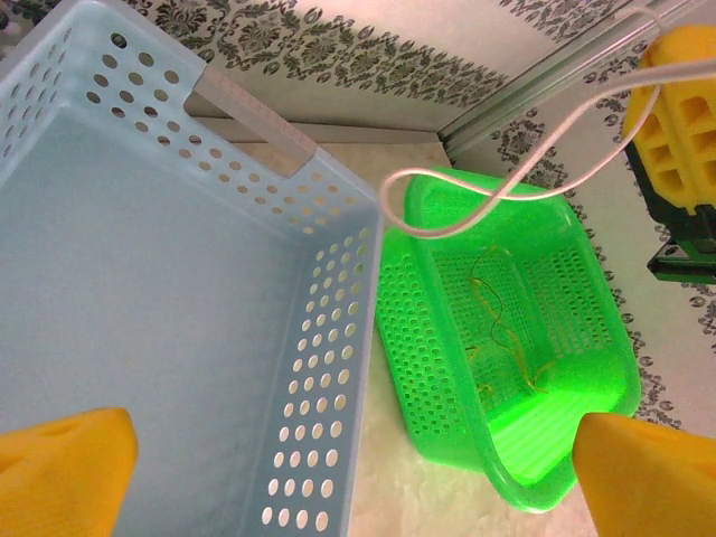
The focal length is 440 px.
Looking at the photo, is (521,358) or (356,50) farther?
(521,358)

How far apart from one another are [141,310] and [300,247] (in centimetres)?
12.8

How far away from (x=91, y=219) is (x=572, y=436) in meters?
0.421

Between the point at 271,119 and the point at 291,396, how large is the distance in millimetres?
174

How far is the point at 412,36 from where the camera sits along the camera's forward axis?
38.4 cm

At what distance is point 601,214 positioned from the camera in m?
0.560

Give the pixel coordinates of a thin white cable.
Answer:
(386,199)

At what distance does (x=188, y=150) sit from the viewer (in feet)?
0.934

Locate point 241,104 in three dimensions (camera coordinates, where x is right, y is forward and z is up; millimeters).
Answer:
(-64, 258, 98)

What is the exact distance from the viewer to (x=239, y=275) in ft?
1.001

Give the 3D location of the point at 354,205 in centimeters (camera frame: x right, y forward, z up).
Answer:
(0.2, 30.6, 4.6)

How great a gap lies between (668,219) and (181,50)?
0.251 m

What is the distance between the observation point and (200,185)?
0.302m

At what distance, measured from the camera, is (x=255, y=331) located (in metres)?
0.300

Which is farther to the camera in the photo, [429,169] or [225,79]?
[429,169]

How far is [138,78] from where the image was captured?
250 mm

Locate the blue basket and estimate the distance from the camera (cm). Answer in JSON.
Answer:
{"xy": [145, 280], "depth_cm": 26.2}

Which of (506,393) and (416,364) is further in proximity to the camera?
(506,393)

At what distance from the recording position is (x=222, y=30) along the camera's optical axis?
0.945ft
